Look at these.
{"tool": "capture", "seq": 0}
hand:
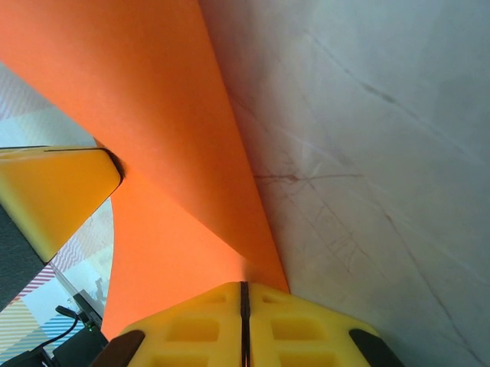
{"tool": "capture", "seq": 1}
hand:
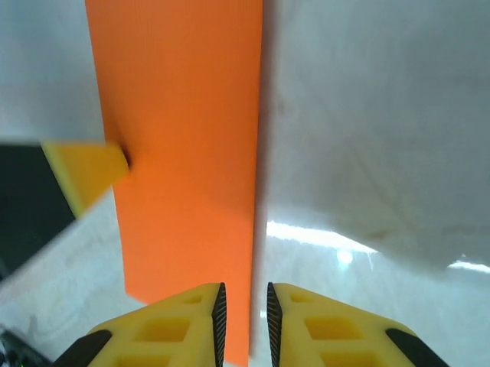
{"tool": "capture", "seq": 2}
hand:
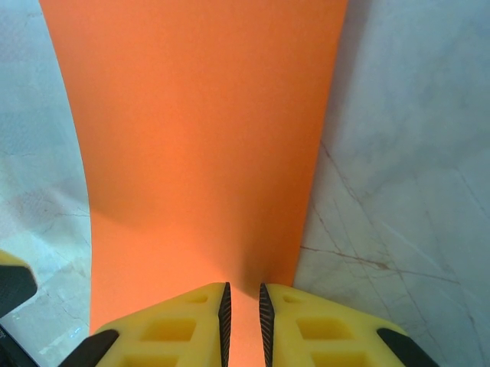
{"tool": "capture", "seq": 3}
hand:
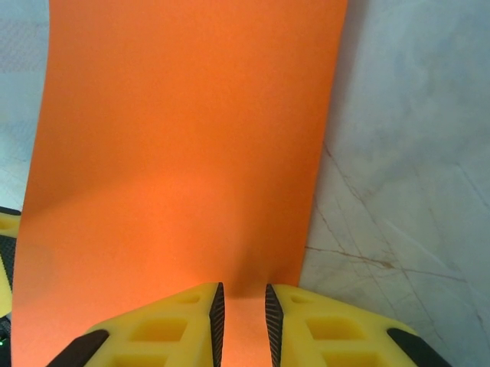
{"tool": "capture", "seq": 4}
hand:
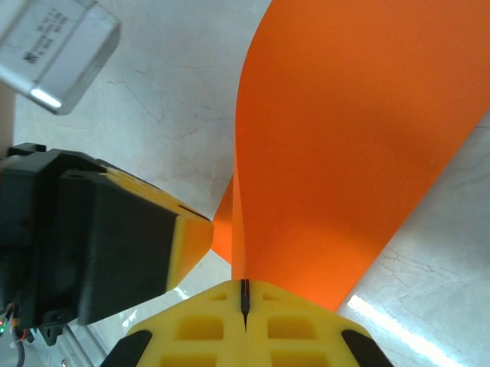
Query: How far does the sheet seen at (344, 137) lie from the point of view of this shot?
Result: 13.9 centimetres, roughly.
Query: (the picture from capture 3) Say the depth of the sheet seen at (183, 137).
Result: The camera is 8.4 centimetres from the sheet seen at (183, 137).
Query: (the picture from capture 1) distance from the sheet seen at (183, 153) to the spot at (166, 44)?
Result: Roughly 4.5 centimetres in a straight line.
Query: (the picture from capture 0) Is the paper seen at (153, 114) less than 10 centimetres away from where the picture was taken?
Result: yes
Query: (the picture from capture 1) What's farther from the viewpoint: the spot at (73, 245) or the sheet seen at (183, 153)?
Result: It's the spot at (73, 245).
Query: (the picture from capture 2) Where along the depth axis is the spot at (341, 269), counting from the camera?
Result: The depth is 7.5 centimetres.
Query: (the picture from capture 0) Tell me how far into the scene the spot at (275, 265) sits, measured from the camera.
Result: Estimated at 7.7 centimetres.
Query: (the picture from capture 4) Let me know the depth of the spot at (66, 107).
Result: Maybe 11.1 centimetres.
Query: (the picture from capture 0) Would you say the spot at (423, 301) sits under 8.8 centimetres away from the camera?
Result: yes
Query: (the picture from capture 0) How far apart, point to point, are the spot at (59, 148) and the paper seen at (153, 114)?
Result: Around 7.3 centimetres.
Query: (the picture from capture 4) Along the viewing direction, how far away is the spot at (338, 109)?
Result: 14.1 centimetres.
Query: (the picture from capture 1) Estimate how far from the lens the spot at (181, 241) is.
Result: About 15.5 centimetres.
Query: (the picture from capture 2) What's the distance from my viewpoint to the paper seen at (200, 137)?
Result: Roughly 8.5 centimetres from the viewpoint.
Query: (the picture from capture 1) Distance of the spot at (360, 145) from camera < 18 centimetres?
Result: yes
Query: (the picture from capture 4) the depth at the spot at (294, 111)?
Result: It's about 15.5 centimetres away.
